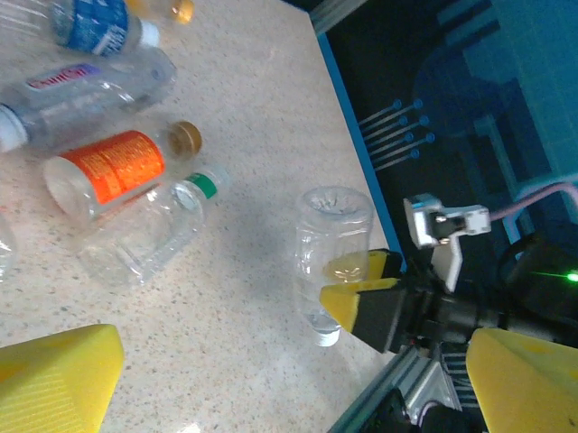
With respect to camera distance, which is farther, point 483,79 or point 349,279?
point 483,79

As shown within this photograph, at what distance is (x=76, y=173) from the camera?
0.853 feet

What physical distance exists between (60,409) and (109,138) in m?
0.275

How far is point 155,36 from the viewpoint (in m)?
0.375

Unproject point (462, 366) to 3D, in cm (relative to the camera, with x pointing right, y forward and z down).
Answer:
(35.7, 71.5, 31.0)

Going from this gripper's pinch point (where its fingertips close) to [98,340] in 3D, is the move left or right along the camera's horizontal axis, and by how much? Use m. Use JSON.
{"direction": "left", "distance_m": 0.047}

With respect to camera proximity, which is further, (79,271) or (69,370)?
(79,271)

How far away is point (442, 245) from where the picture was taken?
293mm

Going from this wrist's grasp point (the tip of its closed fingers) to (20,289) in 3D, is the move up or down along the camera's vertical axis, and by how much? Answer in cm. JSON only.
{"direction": "down", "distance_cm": 2.2}

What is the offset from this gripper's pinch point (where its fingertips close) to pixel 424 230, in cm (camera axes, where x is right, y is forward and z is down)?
(11.0, 19.5, -2.2)

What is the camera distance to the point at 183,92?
438mm

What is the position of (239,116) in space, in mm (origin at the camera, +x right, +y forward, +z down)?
(-70, 500, -141)

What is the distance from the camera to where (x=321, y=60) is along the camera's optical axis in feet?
2.400

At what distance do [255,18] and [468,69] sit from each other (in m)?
0.393

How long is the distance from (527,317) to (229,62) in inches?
18.93

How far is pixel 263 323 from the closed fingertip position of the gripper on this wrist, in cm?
34.7

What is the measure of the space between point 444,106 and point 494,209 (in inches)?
8.47

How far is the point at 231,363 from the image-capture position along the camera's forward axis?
378 millimetres

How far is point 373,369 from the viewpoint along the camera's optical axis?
0.557m

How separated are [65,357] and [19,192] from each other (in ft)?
0.902

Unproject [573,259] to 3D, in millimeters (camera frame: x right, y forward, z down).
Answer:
(201, 246, 31)

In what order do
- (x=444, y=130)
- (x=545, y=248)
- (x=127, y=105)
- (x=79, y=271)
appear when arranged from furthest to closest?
1. (x=444, y=130)
2. (x=127, y=105)
3. (x=79, y=271)
4. (x=545, y=248)

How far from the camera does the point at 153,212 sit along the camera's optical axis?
33.4 cm

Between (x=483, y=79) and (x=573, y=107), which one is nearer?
(x=573, y=107)

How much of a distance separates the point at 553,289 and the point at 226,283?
0.306 metres

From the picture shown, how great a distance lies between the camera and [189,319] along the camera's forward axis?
0.358 meters

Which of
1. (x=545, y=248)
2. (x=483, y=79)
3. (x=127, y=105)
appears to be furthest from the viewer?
(x=483, y=79)
